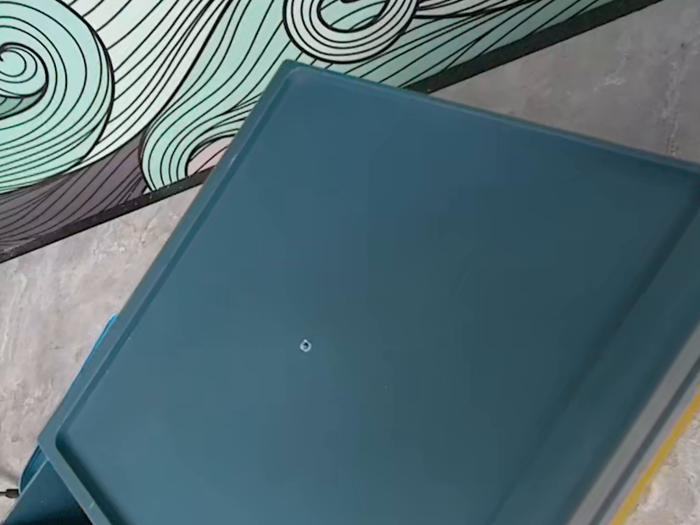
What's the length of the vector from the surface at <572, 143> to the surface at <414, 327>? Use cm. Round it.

About 7 centimeters.

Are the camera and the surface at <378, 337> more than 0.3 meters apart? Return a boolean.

False

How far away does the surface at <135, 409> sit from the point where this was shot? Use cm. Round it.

About 22 centimeters.

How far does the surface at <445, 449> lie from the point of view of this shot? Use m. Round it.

About 0.17 meters.

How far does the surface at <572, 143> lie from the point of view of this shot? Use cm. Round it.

About 20 centimeters.

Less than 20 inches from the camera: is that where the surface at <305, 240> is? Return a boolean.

True

